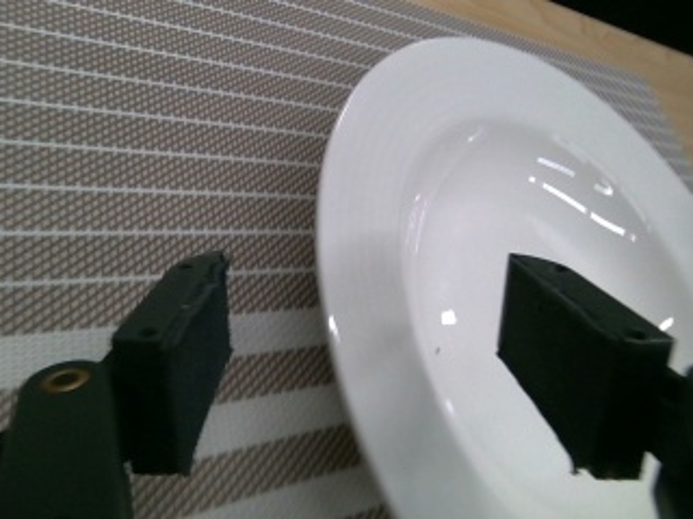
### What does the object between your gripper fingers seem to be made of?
Glazed ceramic

### From the camera, how far is pixel (390,230), in cm? Tell me briefly.
The camera is 13 cm from pixel (390,230).

### Tell me the distance from the camera to pixel (603,182). Report lengths in cm. Tell me briefly.
I'd say 20 cm.

### From the camera, how far is pixel (594,228), in cm? Tell me briefly.
Roughly 21 cm.

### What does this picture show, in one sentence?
It shows my open gripper over the rim of a glossy white dish on a striped mat.

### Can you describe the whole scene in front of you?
A shiny white dish with a wide rim sits on a brown and white striped mat. My two dark gripper fingers are on either side of the dish's near rim. A bit of light wood-coloured surface and a black area show at the top right.

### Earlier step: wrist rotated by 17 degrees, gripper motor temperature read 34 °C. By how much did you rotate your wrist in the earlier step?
I rotated my wrist by 17 degrees.

### What's the camera's distance to the mat located at (85,163), in cm? Tell me briefly.
Roughly 12 cm.

